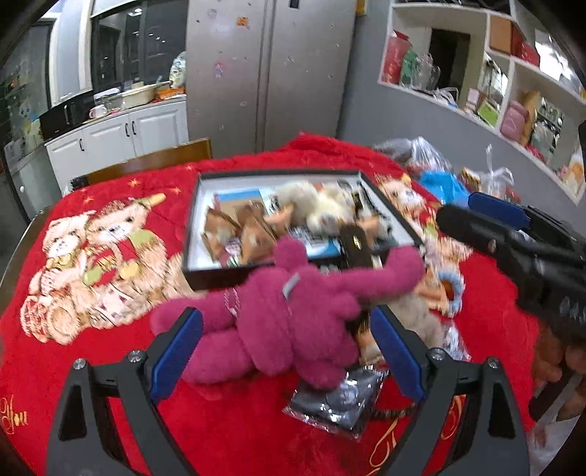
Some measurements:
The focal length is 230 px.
Query: Where in the image can you see a silver packet?
Result: (337, 402)
Query: Tell me how far into the scene the spot at (360, 279) sits, measured from the camera. In mm, please.
Result: 170
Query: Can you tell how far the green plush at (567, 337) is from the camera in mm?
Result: not visible
Query: Find the black-rimmed tray. Give the pixel, then the depth in mm.
Result: (190, 234), 269mm
Query: From the camera, how far is the magenta plush at (289, 322) in mm?
Result: 160
